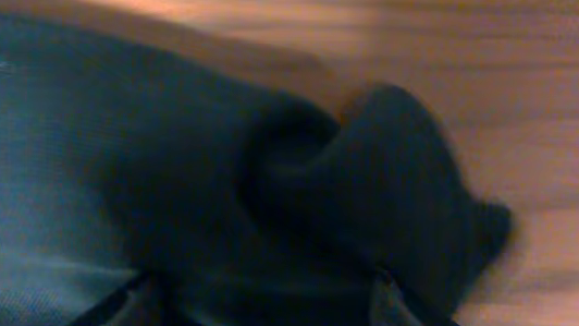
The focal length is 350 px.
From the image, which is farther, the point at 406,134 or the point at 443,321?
the point at 406,134

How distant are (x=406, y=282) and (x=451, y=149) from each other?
38 mm

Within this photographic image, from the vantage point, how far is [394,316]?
87 millimetres

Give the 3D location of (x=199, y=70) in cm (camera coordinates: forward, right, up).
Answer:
(9.0, -2.3, 2.4)

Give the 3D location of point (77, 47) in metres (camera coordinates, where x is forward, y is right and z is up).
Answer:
(0.086, -0.054, 0.029)

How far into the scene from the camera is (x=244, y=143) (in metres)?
0.089

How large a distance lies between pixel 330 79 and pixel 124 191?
0.062m

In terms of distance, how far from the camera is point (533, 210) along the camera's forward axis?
0.102 meters

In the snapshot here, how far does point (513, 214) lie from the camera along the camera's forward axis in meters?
0.101

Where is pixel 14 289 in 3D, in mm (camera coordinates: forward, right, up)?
(94, -78, -36)

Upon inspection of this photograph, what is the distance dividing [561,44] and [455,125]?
0.033 metres

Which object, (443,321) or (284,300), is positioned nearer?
(443,321)

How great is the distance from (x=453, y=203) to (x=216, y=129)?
0.066 meters

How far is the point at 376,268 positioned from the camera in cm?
9.8

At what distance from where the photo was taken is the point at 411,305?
0.079 meters

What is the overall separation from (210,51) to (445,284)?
0.295 ft

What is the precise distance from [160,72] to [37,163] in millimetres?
41

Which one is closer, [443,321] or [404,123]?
[443,321]

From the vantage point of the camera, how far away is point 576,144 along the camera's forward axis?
10.0cm

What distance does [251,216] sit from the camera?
3.61 inches

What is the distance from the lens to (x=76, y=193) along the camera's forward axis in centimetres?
9.1
